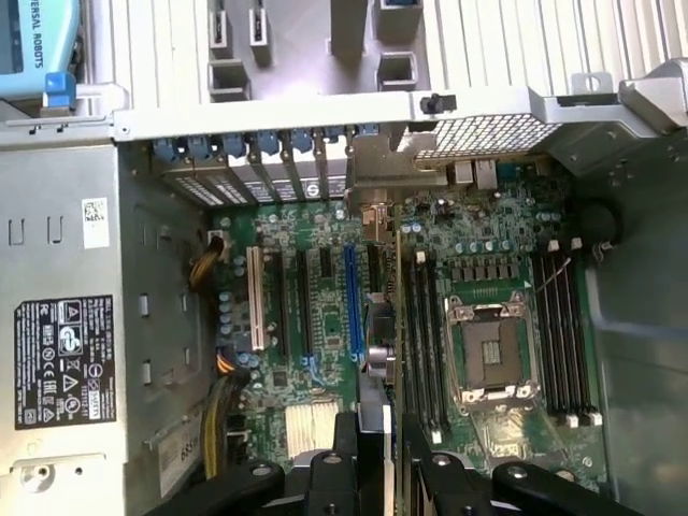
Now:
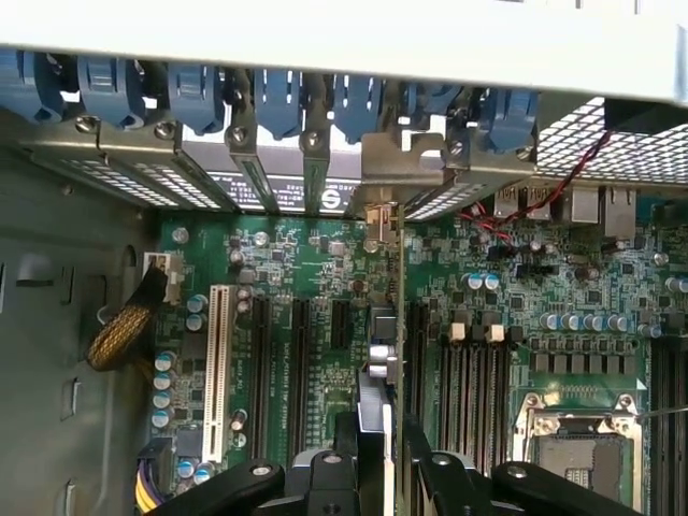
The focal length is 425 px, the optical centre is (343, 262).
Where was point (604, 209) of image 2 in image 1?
[476, 173]
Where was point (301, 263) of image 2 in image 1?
[299, 230]
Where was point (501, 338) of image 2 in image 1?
[423, 259]
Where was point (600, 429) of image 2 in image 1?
[501, 314]
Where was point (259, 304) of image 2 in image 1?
[276, 256]
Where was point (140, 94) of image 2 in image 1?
[211, 145]
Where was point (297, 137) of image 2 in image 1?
[278, 154]
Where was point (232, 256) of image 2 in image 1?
[257, 230]
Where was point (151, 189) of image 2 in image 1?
[212, 193]
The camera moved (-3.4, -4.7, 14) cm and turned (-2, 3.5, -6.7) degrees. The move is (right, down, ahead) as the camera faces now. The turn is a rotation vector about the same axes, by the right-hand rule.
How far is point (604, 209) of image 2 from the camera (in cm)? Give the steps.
Match in image 1: (476, 173)
Lens distortion: small
Corrected for the turn = (476, 173) rotated by (2, -3.5, 6.7) degrees = (459, 174)
Disparity in x = 459 − 604 = -145 px
Pixels from centre = 459 − 343 = 116 px
Depth = (focal length × move right − pixels from centre × move ahead) ÷ disparity = (425 × (-3.4) − 116 × 14) ÷ (-145) = (-1445 − 1624) ÷ (-145) = -3069 ÷ (-145) = 21.2 cm
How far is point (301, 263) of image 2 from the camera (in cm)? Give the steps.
Match in image 1: (299, 230)
Lens distortion: small
Corrected for the turn = (299, 230) rotated by (2, -3.5, 6.7) degrees = (277, 208)
Disparity in y = 208 − 263 = -55 px
Pixels from centre = 208 − 262 = -54 px
Depth = (focal length × move down − pixels from centre × move ahead) ÷ disparity = (425 × (-4.7) − (-54) × 14) ÷ (-55) = (-1997.5 − (-756)) ÷ (-55) = -1241.5 ÷ (-55) = 22.6 cm
